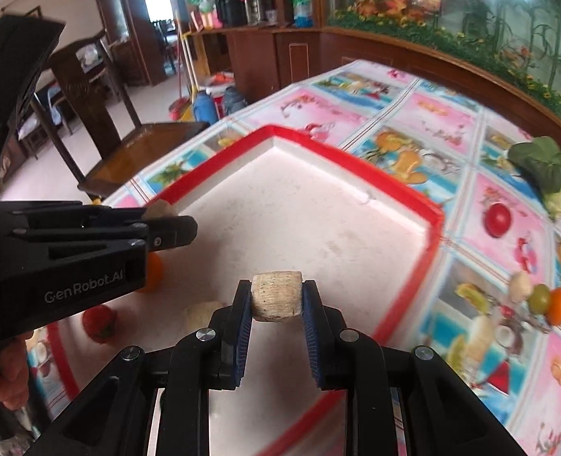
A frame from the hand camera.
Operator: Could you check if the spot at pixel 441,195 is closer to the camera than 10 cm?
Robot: no
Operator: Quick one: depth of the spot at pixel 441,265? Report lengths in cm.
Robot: About 17.0 cm.
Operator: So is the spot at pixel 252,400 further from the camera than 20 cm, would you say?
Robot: no
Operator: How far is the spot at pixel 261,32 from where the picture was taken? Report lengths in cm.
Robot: I'd say 102.7 cm.
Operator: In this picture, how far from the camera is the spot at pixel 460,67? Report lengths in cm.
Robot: Around 66.9 cm.
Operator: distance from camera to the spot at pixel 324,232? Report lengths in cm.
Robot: Around 19.5 cm.
